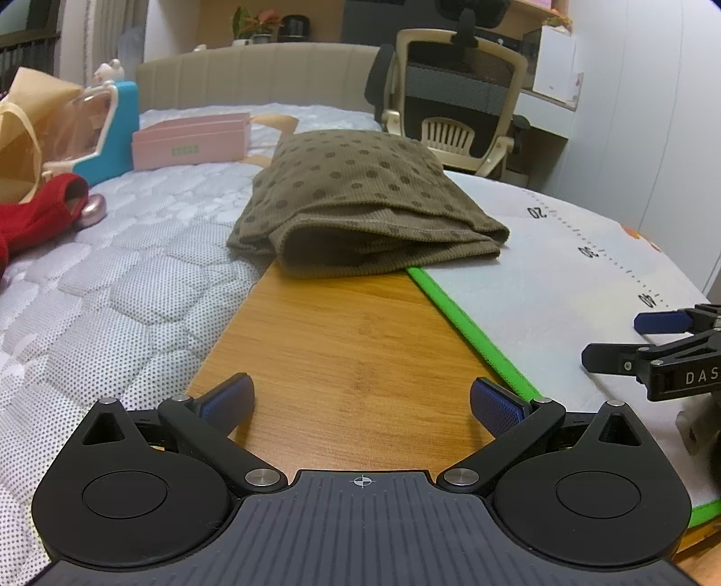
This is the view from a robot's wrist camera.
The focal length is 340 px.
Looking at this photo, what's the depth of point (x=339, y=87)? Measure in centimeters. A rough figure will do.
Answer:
133 centimeters
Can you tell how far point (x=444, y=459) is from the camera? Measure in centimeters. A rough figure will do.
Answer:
14 centimeters
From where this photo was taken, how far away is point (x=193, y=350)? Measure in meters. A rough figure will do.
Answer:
0.18 meters
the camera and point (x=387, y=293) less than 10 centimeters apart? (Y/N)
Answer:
N
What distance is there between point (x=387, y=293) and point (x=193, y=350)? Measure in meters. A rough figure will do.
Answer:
0.13 meters
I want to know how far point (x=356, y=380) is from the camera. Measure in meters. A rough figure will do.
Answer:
0.17 meters
